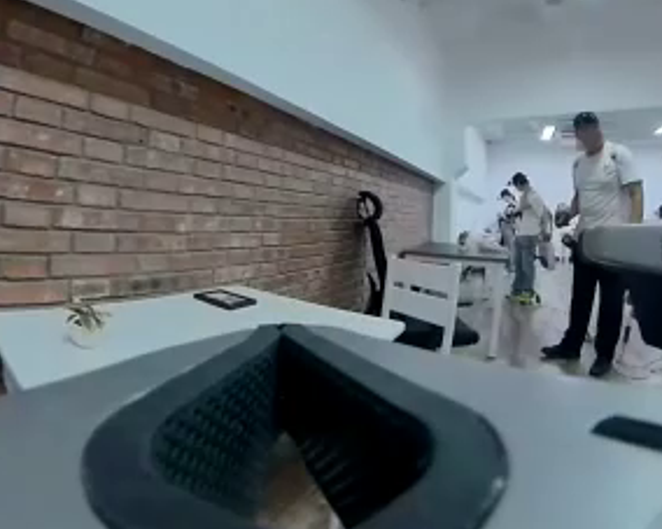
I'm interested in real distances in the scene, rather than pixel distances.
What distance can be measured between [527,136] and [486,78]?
2.580 metres

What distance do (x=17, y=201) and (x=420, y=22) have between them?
3.383 metres

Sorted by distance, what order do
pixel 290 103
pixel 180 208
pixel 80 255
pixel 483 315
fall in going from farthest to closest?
pixel 483 315 > pixel 290 103 > pixel 180 208 > pixel 80 255

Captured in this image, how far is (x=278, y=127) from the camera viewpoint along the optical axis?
133.5cm

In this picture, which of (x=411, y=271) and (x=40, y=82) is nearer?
(x=40, y=82)

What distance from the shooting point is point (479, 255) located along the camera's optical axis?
2797mm

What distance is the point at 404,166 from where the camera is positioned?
2743mm

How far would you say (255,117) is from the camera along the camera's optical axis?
3.941 ft

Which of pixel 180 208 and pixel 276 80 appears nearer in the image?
pixel 180 208

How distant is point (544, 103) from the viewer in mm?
3120

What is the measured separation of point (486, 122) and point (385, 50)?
198.7 centimetres

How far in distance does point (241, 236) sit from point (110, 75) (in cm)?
70.1

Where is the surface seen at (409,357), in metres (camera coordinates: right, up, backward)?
(0.022, -0.027, -0.107)

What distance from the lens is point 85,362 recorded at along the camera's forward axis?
52.5cm

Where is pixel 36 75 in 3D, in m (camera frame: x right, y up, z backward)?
(-0.652, 0.374, -0.528)

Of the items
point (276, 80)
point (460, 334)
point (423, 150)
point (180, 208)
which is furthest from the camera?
point (423, 150)

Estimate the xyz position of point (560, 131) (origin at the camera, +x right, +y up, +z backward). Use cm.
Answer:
(378.0, 186.2, -502.8)

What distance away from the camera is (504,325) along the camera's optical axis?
359.0cm

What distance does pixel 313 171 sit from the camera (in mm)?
1610

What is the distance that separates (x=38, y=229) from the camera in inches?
24.81

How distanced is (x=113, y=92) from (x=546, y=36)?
13.399ft

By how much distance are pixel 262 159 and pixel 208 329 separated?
734 millimetres
